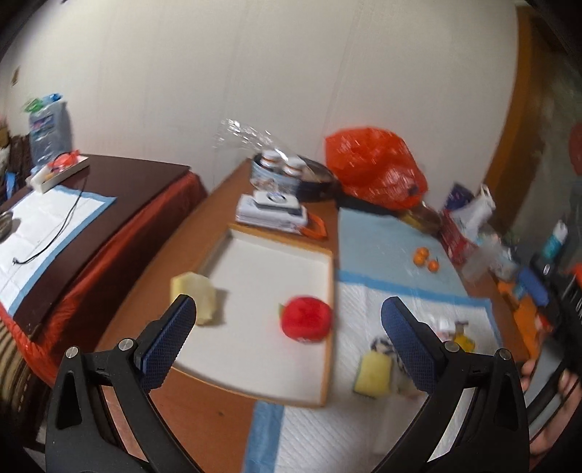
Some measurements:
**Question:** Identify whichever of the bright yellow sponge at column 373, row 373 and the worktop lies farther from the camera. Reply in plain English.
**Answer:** My answer is the bright yellow sponge.

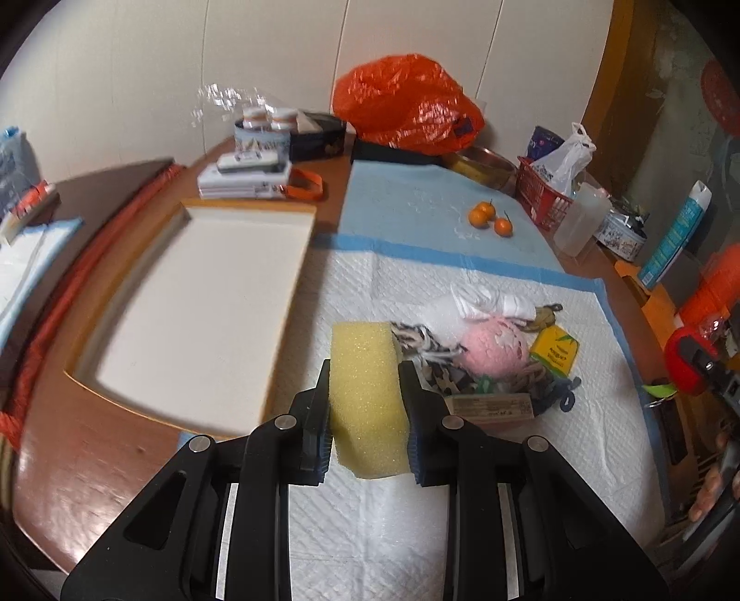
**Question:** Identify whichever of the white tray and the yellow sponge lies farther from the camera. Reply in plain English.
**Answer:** My answer is the white tray.

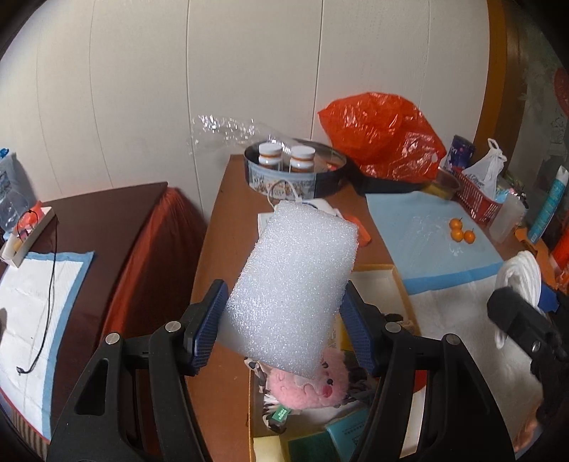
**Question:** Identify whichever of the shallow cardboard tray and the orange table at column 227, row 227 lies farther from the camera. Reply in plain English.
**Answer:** My answer is the orange table.

